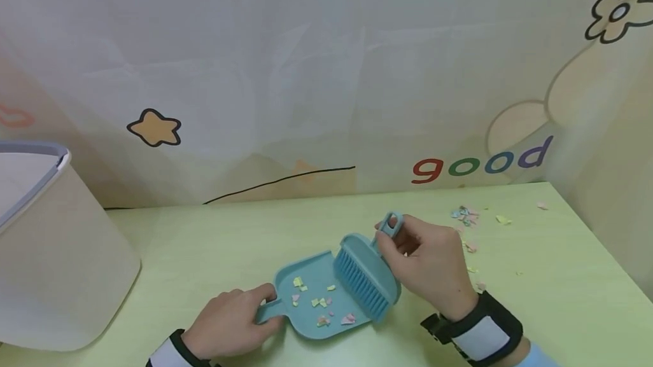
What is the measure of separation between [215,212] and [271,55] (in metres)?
0.382

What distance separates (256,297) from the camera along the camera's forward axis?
18.17 inches

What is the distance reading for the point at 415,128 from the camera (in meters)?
0.581

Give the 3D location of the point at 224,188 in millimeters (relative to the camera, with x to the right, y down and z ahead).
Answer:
(-210, 11, 652)

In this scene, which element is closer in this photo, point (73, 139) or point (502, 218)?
point (73, 139)

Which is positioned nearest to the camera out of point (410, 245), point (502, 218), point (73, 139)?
point (410, 245)

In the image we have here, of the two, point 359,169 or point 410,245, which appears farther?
point 359,169

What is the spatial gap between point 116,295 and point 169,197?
22.6cm

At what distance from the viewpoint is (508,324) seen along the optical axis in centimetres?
35.9

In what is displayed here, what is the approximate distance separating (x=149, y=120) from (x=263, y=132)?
18.8 cm

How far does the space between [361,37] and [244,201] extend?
42.7cm

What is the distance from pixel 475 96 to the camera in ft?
1.791

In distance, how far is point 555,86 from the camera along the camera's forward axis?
55.3 cm

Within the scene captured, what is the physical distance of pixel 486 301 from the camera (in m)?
0.375

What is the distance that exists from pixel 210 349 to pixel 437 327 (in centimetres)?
26.9

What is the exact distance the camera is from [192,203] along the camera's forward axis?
69.6 centimetres

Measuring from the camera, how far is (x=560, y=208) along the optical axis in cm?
64.9

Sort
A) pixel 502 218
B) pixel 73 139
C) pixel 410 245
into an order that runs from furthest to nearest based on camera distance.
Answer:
1. pixel 502 218
2. pixel 73 139
3. pixel 410 245

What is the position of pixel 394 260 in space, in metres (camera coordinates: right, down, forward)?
(0.078, 0.099, 0.390)

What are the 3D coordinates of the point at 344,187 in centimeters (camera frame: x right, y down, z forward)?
(3.6, 0.8, 68.6)

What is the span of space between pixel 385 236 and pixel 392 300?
10.0cm

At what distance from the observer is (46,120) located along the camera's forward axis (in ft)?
1.613
